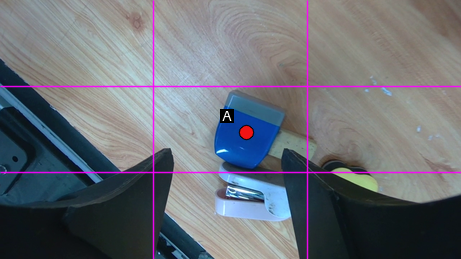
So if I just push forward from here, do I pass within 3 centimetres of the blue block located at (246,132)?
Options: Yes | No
Yes
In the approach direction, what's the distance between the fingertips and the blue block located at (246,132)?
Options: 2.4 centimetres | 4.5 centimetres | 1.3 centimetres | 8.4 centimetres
2.4 centimetres
